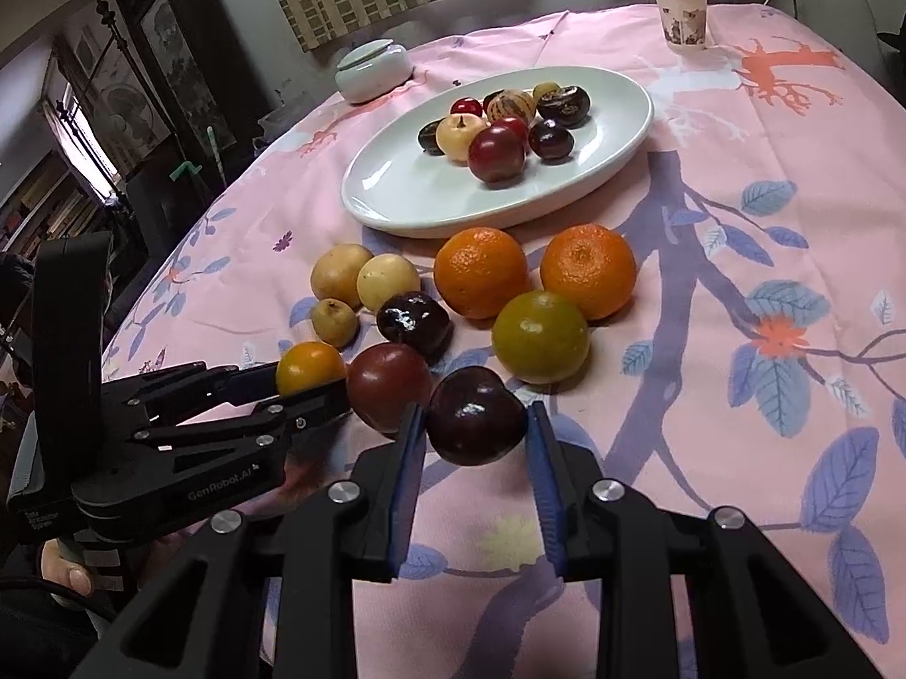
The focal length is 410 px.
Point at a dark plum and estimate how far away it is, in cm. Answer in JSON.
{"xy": [477, 416], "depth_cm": 11.2}
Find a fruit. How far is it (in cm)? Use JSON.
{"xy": [309, 367], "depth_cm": 18.7}
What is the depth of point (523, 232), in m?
0.24
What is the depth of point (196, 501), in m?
0.10
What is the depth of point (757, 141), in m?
0.23
